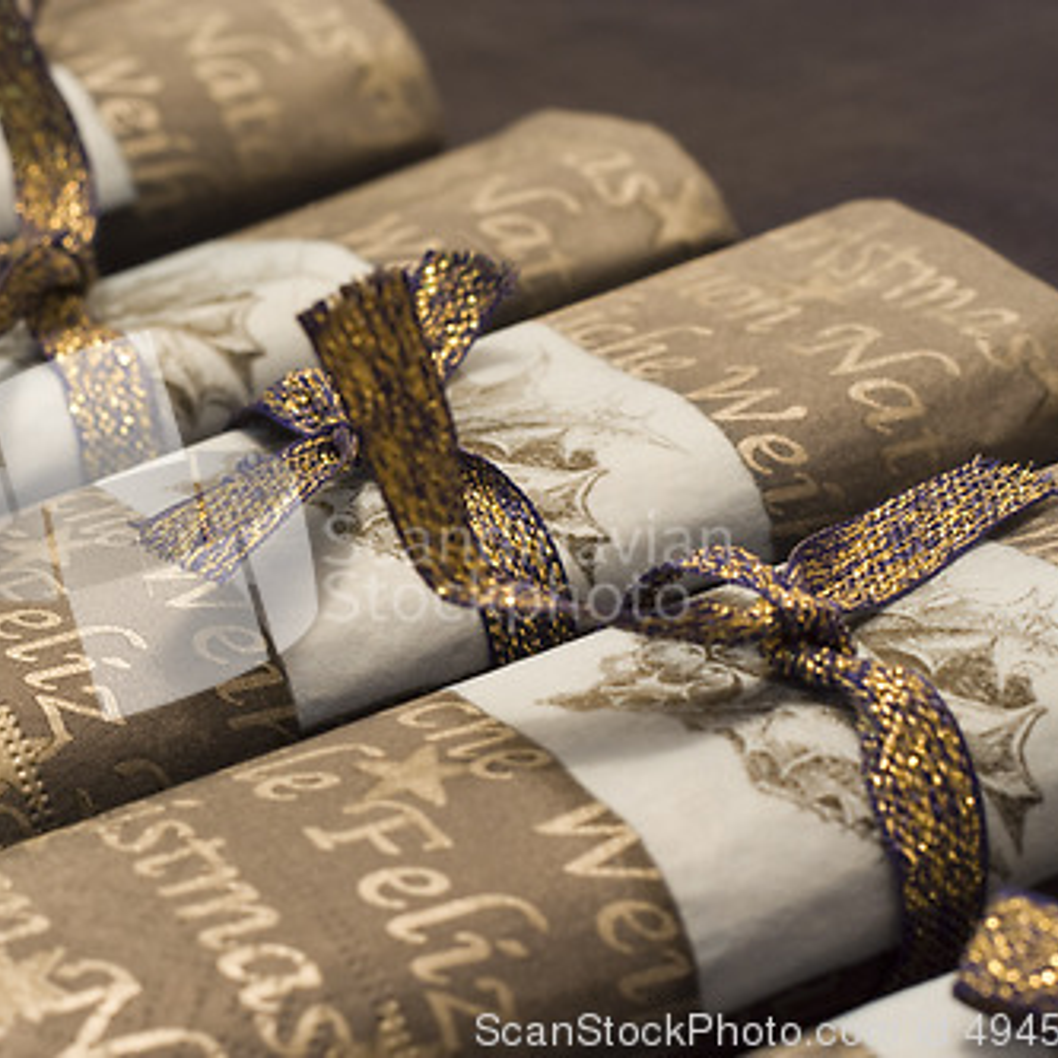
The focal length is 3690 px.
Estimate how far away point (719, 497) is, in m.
0.364
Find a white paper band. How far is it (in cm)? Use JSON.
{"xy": [579, 484], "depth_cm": 36.2}
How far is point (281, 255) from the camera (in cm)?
42.1
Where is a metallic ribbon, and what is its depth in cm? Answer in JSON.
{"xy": [875, 694], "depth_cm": 32.5}
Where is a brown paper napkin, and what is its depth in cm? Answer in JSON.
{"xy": [341, 637], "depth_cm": 35.1}
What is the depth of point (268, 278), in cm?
41.5
